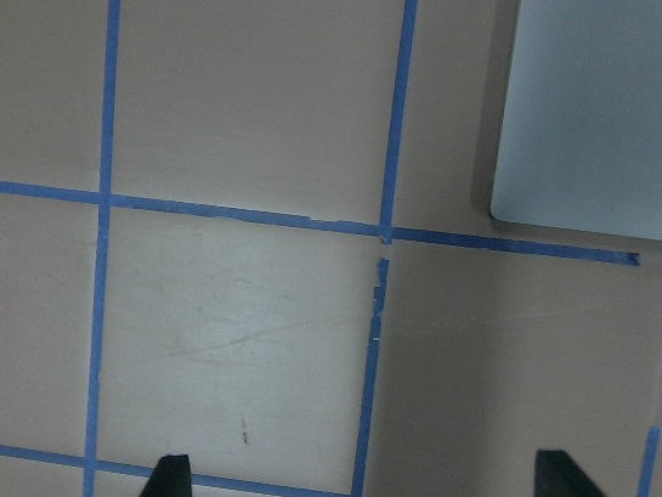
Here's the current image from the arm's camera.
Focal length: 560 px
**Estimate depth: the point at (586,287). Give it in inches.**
The camera is 18.3 inches from the point at (586,287).

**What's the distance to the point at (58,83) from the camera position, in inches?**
Roughly 18.4 inches from the viewpoint.

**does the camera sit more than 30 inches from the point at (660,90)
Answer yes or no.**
no

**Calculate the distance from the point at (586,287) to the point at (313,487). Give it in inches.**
Looks like 11.3 inches.

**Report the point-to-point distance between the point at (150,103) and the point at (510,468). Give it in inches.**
About 17.0 inches apart.

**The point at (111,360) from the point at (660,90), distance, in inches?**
Estimated: 19.6 inches.

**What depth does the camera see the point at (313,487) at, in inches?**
Roughly 19.3 inches.

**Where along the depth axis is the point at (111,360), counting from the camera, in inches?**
Looks like 19.2 inches.

